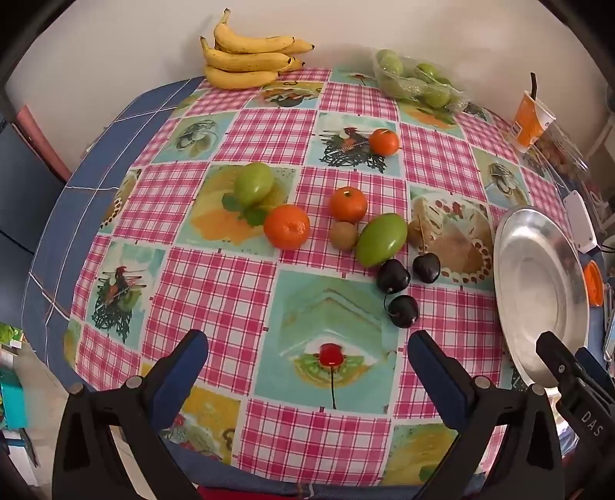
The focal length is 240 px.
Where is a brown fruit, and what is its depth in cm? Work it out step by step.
Position in the image: (342, 233)
Edges: (329, 230), (356, 241)
Apparent size = √((356 - 329)² + (241 - 230)²) = 29 px
Actual size ≈ 2.6 cm
Distance = focal length · actual size / apparent size = 240 · 2.6 / 29 = 21.5 cm
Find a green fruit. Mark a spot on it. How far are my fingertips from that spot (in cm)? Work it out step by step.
Where the fingertips would meet: at (306, 325), depth ≈ 13.1 cm
Green fruit: at (383, 237), depth ≈ 18.7 cm
Forward = object depth - fingertip depth = 18.7 - 13.1 = 5.6 cm
Right of the fingertips ≈ 6.4 cm
Down from the fingertips ≈ -5.7 cm
Distance = √(forward² + right² + down²) = √(5.6² + 6.4² + (-5.7)²) = 10.2 cm
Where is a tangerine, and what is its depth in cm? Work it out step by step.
Position in the image: (287, 223)
Edges: (263, 226), (309, 226)
Apparent size = 309 - 263 = 46 px
Actual size ≈ 4.0 cm
Distance = focal length · actual size / apparent size = 240 · 4.0 / 46 = 20.9 cm
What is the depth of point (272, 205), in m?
0.240
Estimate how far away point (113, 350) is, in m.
0.184
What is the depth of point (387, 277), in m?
0.187
